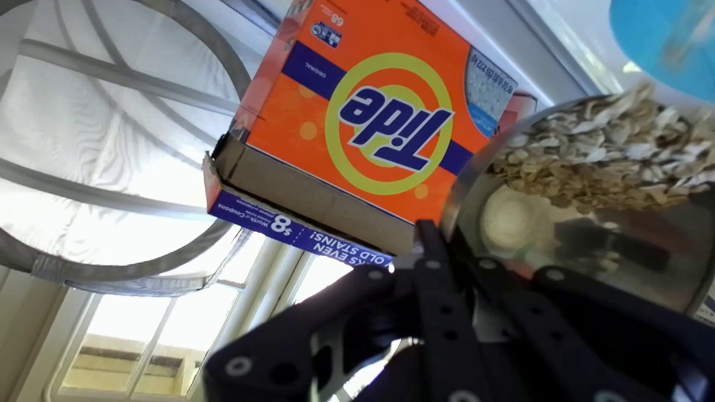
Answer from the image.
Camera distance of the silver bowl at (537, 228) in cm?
Approximately 19.4 centimetres.
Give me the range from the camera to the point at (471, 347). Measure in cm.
Approximately 8.4 centimetres.
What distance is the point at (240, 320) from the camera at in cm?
Approximately 159.0 centimetres.
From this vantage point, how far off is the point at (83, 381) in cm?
Approximately 160.9 centimetres.
